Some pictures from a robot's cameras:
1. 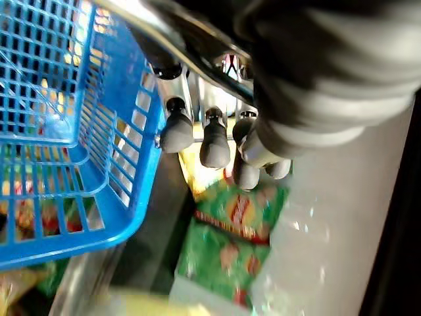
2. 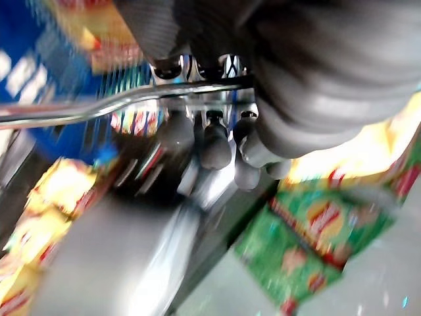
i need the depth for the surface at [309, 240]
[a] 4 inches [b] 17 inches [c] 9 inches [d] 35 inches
[b] 17 inches
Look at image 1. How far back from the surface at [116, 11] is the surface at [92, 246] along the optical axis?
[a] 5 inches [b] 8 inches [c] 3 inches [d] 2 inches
[a] 5 inches
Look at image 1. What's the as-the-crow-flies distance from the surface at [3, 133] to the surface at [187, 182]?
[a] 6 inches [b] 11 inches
[b] 11 inches
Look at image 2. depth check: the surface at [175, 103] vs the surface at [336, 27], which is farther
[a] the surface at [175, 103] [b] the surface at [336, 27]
[a] the surface at [175, 103]
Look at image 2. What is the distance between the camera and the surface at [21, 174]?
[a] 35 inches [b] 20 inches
[b] 20 inches
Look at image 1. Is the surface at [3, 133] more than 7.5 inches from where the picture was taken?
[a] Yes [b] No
[a] Yes
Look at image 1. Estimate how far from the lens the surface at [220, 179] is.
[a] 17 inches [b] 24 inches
[a] 17 inches
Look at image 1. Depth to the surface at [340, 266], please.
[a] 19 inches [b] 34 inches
[a] 19 inches
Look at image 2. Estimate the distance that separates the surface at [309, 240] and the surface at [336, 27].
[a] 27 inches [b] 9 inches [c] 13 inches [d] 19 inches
[d] 19 inches
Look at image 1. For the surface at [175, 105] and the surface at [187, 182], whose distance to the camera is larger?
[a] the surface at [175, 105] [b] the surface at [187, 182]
[b] the surface at [187, 182]
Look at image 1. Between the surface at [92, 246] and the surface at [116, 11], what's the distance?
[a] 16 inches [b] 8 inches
[b] 8 inches
